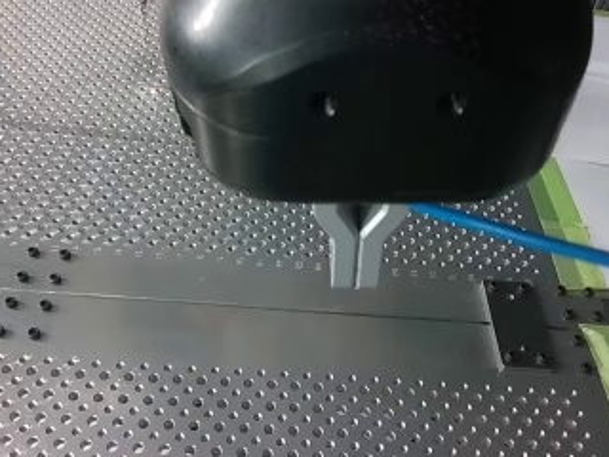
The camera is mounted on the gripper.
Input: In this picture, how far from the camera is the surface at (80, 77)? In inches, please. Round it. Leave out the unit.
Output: 30
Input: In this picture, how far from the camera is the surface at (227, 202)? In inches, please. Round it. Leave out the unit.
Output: 25
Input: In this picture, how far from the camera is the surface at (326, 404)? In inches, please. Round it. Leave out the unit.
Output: 19
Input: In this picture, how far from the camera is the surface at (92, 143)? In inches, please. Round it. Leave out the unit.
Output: 27
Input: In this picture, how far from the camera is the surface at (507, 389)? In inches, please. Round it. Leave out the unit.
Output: 20
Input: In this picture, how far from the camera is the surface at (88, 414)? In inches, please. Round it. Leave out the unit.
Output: 18
